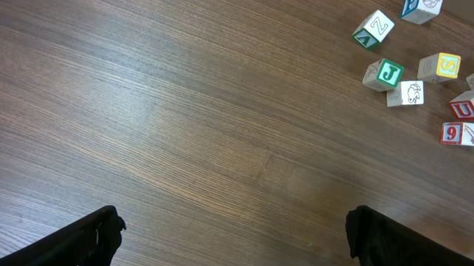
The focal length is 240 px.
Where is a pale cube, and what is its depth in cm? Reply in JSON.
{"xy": [375, 26], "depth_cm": 30.5}
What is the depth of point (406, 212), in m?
0.341
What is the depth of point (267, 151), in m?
0.325
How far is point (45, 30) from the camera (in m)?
0.302
